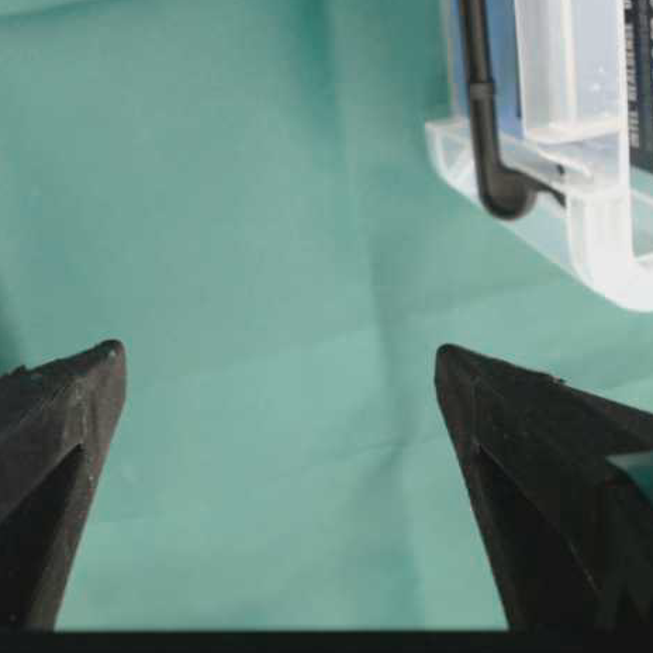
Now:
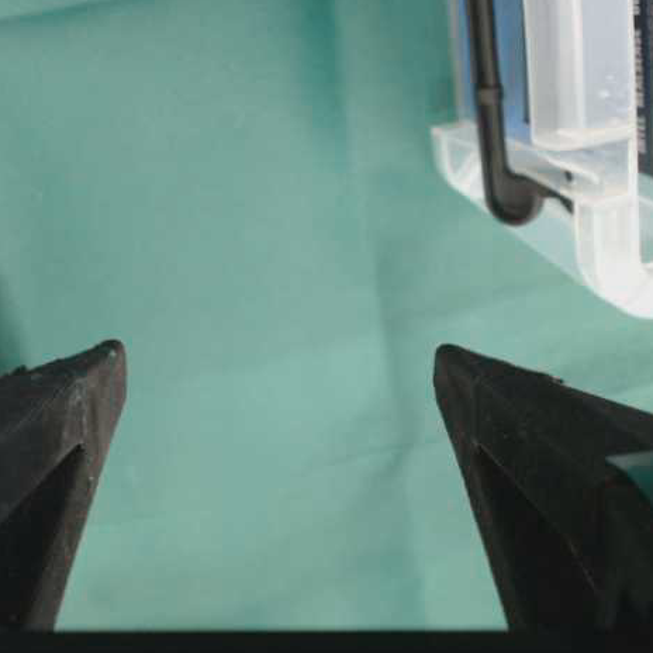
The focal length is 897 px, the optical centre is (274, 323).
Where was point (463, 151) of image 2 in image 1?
[457, 146]
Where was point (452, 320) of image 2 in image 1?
[448, 317]
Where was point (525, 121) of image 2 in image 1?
[517, 116]
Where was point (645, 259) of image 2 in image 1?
[637, 253]
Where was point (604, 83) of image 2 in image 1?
[595, 76]
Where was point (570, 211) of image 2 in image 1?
[563, 205]
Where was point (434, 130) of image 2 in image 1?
[428, 125]
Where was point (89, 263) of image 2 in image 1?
[84, 262]
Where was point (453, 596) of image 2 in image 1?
[451, 594]
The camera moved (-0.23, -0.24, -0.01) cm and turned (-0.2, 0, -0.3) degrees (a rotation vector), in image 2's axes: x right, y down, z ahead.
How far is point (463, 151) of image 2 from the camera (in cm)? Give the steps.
Same point in image 1: (457, 146)
Lens distortion: small
Without the rotation = (457, 146) rotated by (0.2, 0, 0.3) degrees = (458, 144)
Shift in y = 144 - 151 = -7 px, too small to triangulate
Depth by eye: about 40.6 cm
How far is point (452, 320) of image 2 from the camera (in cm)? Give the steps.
Same point in image 1: (448, 317)
Lens distortion: small
Without the rotation = (448, 317) rotated by (0.2, 0, 0.3) degrees = (448, 315)
Shift in y = 315 - 320 = -5 px, too small to triangulate
Depth by eye: about 46.4 cm
